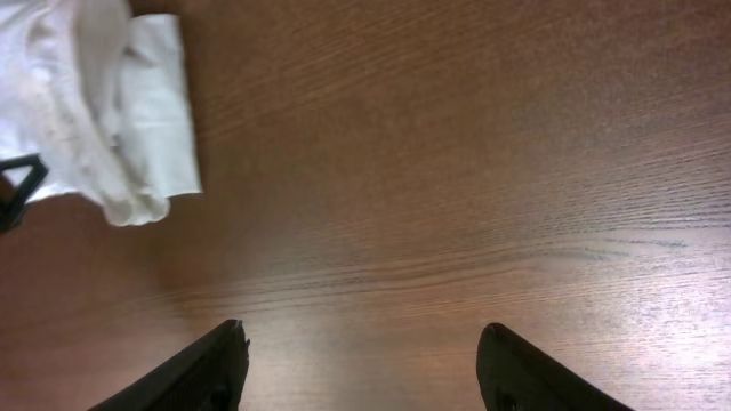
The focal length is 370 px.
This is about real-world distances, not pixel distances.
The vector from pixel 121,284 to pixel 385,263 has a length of 32 cm.
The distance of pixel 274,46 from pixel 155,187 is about 18 cm.
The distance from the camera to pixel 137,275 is 41 cm.
